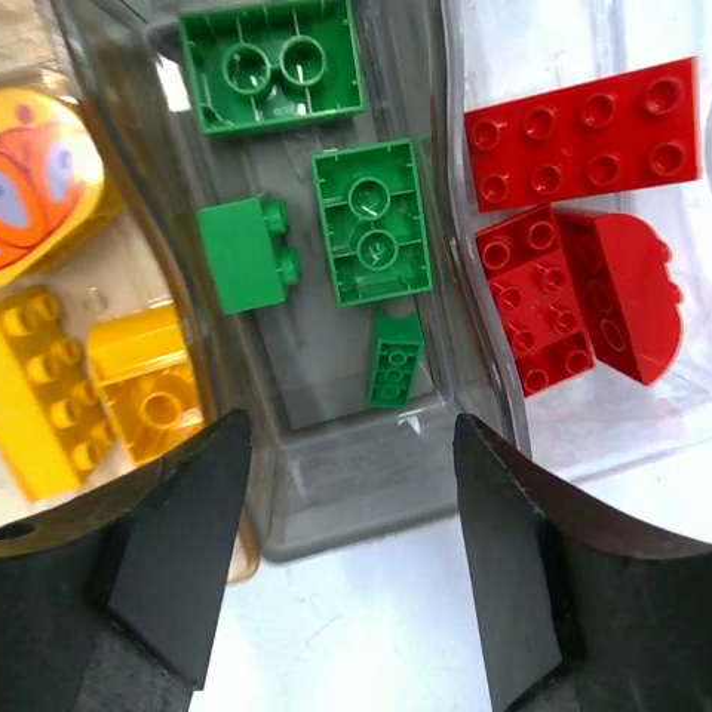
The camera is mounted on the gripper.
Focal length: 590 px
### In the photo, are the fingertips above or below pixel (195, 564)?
above

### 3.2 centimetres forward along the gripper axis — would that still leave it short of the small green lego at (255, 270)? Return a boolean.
true

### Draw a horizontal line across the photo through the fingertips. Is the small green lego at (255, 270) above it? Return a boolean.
true

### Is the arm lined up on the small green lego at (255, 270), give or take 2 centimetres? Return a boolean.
false

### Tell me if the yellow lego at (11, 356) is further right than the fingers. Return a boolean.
false

